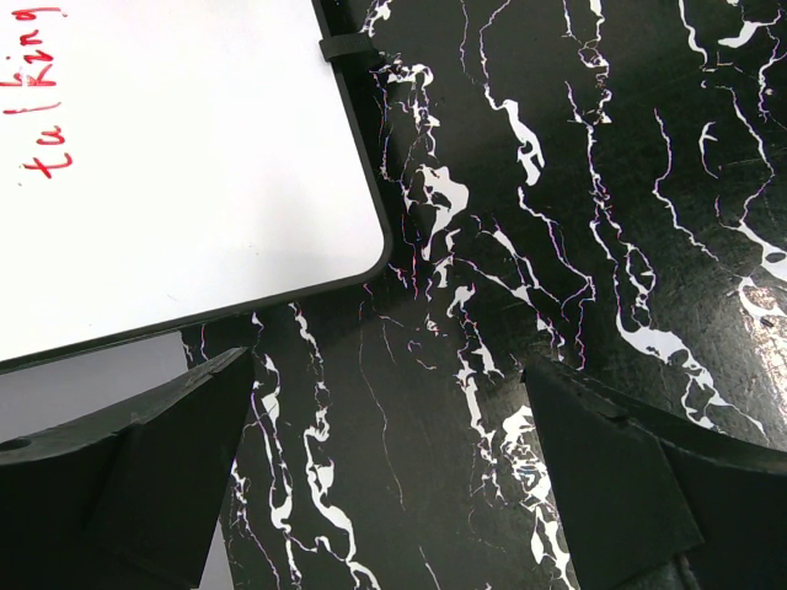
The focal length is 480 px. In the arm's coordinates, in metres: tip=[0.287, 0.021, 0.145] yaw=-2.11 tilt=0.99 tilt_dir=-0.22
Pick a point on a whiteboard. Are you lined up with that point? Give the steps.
Whiteboard: at (209, 191)
Where the gripper would land if it went straight down: (495, 345)
Gap right in the image ≈ -0.135 m
Gap up in the image ≈ 0.083 m
Image right, in the arm's axes = (cos(yaw), sin(yaw)) = (cos(-2.11), sin(-2.11)) = (-0.513, -0.858)
Image up, in the arm's axes = (-sin(yaw), cos(yaw)) = (0.858, -0.513)
Move = gap right × image right + gap up × image up = -0.135 × (-0.513, -0.858) + 0.083 × (0.858, -0.513) = (0.140, 0.073) m
Target = tip + move = (0.287, 0.021) + (0.140, 0.073) = (0.427, 0.094) m
Distance to move = √(0.140² + 0.073²) = 0.158 m
Lined up (within 0.02 m)? 0.158 ≥ 0.02, so no
